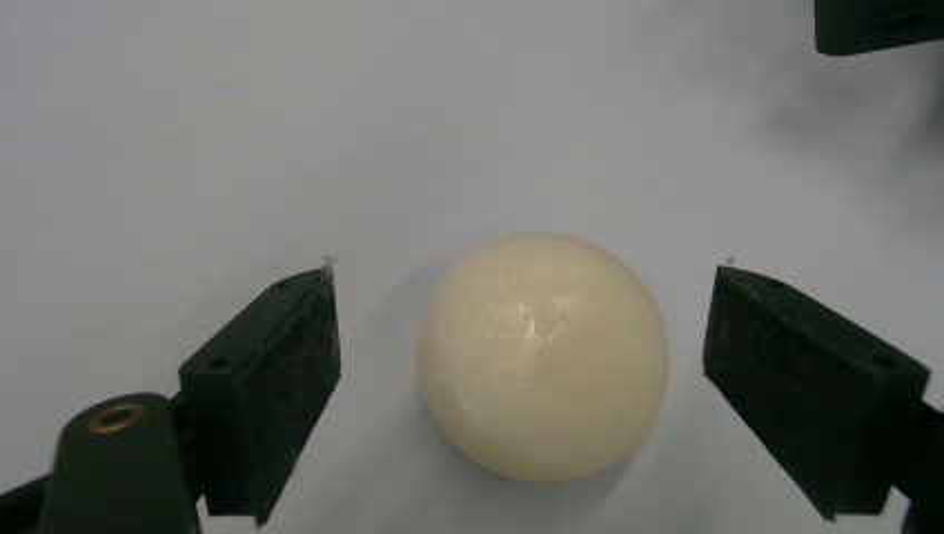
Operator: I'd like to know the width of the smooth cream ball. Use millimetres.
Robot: Roughly 64 millimetres.
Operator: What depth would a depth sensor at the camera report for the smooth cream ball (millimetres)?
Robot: Roughly 121 millimetres.
